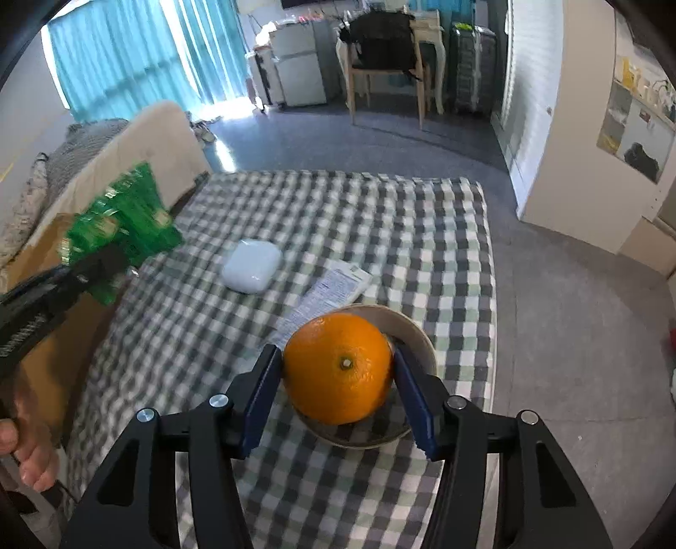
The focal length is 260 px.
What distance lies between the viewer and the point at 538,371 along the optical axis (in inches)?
21.74

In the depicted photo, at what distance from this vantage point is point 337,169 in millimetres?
1205

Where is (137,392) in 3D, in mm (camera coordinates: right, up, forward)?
(-172, -94, 162)

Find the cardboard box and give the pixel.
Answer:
(45, 240)

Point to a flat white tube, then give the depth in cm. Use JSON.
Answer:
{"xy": [333, 287], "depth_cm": 19.2}

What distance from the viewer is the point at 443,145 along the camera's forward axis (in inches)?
48.32

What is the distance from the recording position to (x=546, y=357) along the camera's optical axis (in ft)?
1.857

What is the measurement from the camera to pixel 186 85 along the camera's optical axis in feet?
6.883

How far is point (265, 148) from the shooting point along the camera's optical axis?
1.511 meters

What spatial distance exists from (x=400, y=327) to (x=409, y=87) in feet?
7.834

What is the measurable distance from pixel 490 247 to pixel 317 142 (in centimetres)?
149.9

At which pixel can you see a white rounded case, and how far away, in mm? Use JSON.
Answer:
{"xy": [252, 270], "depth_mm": 202}

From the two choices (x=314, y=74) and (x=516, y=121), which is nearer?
(x=516, y=121)

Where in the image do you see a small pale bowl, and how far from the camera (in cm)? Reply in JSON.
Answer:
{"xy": [418, 338], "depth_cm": 13.8}

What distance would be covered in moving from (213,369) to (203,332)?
1.44 inches

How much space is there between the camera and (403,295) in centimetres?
18.3

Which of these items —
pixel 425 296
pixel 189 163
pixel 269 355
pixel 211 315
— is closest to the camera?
pixel 269 355

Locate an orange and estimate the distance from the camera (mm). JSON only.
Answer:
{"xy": [338, 372], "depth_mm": 102}

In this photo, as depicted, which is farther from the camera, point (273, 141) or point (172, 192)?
point (273, 141)

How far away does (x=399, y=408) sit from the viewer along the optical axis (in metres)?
0.141

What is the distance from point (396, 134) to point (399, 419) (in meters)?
1.586

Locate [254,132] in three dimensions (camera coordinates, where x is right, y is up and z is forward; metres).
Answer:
(-0.651, 1.189, 1.741)
